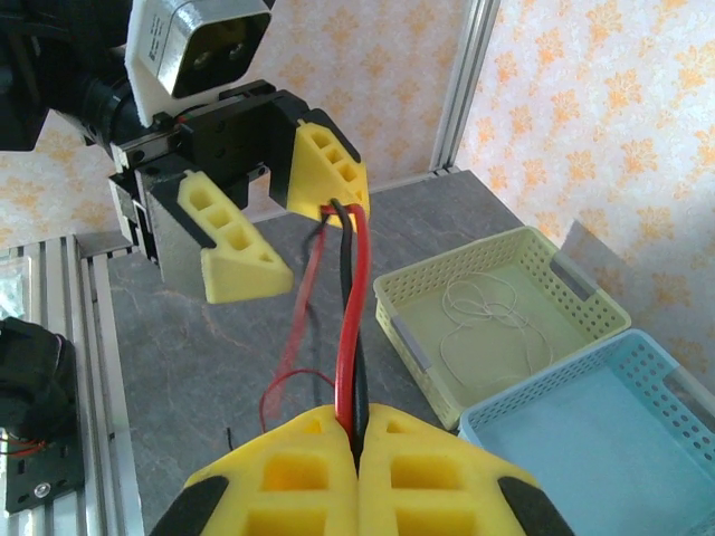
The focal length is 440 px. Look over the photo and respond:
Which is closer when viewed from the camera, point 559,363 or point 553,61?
point 559,363

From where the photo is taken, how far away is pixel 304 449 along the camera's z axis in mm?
72

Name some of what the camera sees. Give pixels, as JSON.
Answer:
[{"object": "strands", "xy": [349, 302]}, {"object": "thin white cable", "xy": [492, 318]}]

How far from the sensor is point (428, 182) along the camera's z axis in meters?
0.877

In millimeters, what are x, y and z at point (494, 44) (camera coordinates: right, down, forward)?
(232, -387, 761)

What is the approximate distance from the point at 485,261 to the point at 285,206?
0.491 metres

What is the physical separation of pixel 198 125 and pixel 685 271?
632 mm

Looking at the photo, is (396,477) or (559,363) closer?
(396,477)

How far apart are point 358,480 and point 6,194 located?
0.772 meters

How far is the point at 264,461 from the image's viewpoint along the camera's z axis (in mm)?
69

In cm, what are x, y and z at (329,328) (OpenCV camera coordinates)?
(-4.7, 9.3, 62.9)

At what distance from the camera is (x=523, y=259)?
2.336 ft

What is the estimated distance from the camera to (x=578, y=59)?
2.063 feet

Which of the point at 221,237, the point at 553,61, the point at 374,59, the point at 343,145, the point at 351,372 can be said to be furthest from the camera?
the point at 374,59

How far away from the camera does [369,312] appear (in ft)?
2.142

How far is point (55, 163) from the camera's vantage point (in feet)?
2.044

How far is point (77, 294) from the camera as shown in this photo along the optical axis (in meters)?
0.636

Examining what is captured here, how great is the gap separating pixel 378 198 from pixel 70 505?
2.075 ft
